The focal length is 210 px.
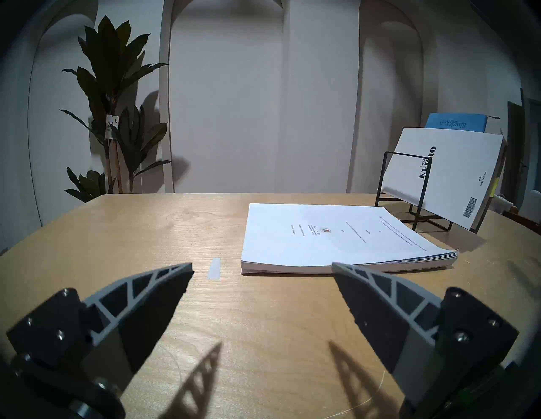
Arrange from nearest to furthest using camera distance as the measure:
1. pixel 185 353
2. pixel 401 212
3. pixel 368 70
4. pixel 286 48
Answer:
pixel 185 353
pixel 401 212
pixel 286 48
pixel 368 70

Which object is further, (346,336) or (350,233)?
(350,233)

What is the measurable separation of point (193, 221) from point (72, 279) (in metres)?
0.21

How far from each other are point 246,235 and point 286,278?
0.09 m

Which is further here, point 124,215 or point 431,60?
point 431,60

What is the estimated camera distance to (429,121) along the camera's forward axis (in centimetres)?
40.3

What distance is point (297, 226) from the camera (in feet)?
1.11

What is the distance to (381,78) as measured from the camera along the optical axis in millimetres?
1477

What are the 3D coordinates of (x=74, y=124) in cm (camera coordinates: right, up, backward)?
(-139.1, 61.3, -122.7)

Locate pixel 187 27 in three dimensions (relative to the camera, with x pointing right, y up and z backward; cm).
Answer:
(-53.6, 123.4, -118.8)

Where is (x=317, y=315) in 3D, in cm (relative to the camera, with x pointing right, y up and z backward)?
(4.8, -9.9, -18.2)

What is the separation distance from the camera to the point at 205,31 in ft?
3.99

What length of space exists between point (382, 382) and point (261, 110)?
1.56 meters

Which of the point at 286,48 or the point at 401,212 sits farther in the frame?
the point at 286,48

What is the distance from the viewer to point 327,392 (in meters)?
0.12

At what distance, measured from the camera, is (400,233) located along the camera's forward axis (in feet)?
1.06

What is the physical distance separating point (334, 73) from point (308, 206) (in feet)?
4.15

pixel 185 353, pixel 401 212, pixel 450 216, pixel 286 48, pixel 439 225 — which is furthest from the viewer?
pixel 286 48

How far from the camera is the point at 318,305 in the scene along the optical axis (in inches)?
7.65

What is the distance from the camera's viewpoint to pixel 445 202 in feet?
1.01

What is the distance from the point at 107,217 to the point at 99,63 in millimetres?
932

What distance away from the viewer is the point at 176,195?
1.798ft

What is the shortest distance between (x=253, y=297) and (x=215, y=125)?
1.44 meters
